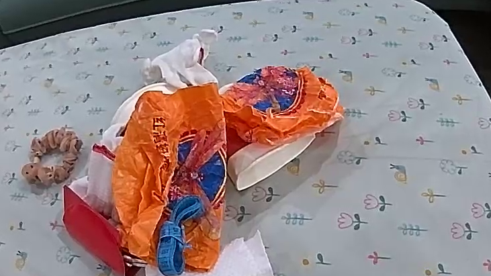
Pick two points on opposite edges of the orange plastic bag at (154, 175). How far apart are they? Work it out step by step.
Real span: about 8.9 cm
Edges: (112, 174), (224, 178)
Apparent span = sqrt((224 - 112)^2 + (178 - 174)^2) = 112 px
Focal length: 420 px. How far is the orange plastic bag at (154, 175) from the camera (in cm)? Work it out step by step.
Distance = focal length * real span / apparent span = 420 * 8.9 / 112 = 33.4 cm
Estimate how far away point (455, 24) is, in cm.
116.8
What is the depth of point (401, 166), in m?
0.358
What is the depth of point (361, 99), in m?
0.414
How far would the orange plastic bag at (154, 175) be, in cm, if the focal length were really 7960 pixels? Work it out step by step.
Distance = focal length * real span / apparent span = 7960 * 8.9 / 112 = 632.5 cm
